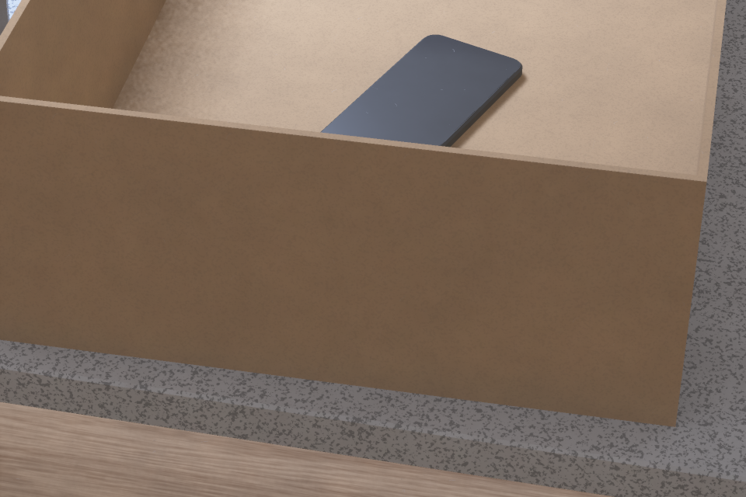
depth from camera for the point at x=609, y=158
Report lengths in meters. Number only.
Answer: 1.46
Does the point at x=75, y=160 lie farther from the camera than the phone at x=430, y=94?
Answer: No
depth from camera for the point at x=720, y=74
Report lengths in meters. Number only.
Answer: 1.55
